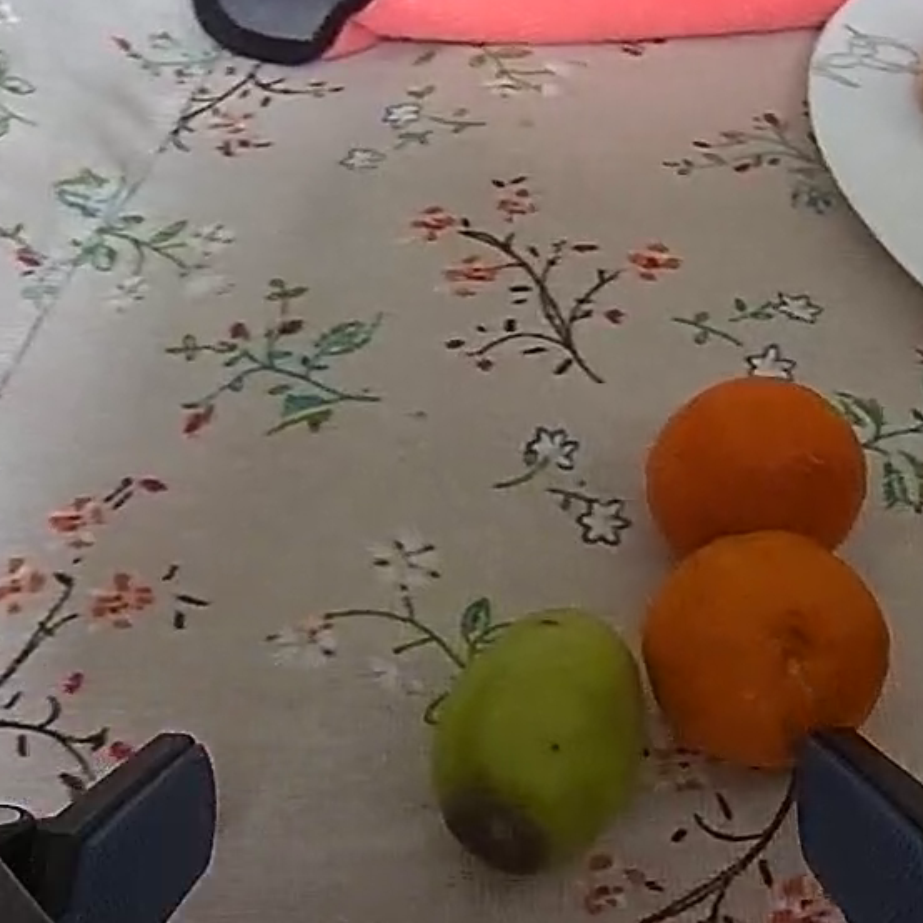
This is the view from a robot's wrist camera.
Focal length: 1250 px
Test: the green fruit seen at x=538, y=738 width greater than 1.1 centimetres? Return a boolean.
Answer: True
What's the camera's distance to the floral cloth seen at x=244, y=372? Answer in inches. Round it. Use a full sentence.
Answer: The floral cloth seen at x=244, y=372 is at a depth of 9 inches.
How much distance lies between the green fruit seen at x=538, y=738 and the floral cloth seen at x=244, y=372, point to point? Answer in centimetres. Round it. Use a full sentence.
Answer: The direct distance between the green fruit seen at x=538, y=738 and the floral cloth seen at x=244, y=372 works out to 11 centimetres.
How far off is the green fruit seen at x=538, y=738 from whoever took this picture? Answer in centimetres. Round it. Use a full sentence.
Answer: The green fruit seen at x=538, y=738 is at a depth of 15 centimetres.
